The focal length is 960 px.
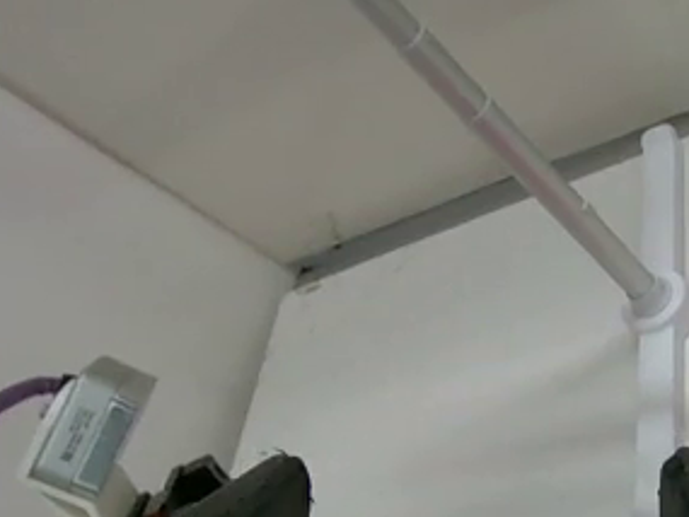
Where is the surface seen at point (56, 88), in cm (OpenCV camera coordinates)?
(-28.9, -17.2, 106.6)

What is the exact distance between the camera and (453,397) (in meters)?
0.854

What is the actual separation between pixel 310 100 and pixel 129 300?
0.305m

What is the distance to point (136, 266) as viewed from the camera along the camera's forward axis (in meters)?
1.107

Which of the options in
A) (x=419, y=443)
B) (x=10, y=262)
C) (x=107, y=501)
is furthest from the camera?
(x=10, y=262)

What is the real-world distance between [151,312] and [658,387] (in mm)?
619

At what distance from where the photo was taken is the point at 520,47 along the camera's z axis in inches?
33.51

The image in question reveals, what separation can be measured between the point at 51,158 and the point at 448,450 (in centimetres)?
53.9

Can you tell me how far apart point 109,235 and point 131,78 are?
0.177m

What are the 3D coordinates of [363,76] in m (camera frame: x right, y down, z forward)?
(0.022, -0.171, 0.932)

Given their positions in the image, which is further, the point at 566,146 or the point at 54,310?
the point at 54,310

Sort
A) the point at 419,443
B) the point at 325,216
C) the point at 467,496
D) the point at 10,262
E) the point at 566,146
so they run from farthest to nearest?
the point at 325,216
the point at 10,262
the point at 566,146
the point at 419,443
the point at 467,496

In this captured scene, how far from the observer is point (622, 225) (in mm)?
819

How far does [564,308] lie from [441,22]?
27.2 centimetres

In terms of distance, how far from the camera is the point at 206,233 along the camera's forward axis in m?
1.184

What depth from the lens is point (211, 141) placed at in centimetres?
107.2

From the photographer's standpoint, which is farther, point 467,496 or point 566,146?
point 566,146

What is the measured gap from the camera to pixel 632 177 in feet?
2.774

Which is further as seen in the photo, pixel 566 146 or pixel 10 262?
pixel 10 262

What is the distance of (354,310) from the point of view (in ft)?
3.457

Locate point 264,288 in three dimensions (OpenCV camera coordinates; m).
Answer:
(-0.094, 0.039, 1.216)

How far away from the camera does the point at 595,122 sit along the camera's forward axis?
0.890 metres

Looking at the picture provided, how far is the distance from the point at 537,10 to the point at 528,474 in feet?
1.278
